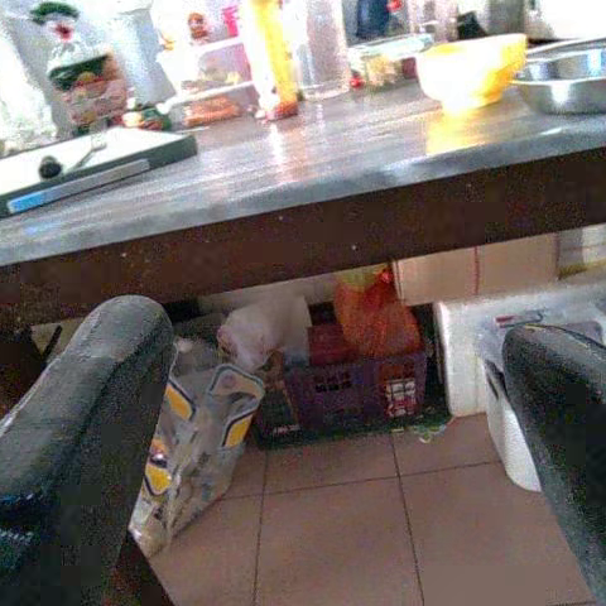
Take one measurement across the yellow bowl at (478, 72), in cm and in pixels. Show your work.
True span ~ 9.7 cm
Endpoints: (420, 82), (522, 66)
Apparent span = sqrt((522 - 420)**2 + (82 - 66)**2) = 103 px
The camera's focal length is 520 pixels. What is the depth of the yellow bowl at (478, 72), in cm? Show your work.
Distance from the camera = focal length * true span / apparent span = 520 * 9.7 / 103 = 49.0 cm
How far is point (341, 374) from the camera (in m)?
1.082
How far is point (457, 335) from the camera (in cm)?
100.4
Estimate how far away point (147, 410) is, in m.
0.090
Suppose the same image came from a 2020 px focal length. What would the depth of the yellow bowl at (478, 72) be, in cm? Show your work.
Distance from the camera = focal length * true span / apparent span = 2020 * 9.7 / 103 = 190.2 cm
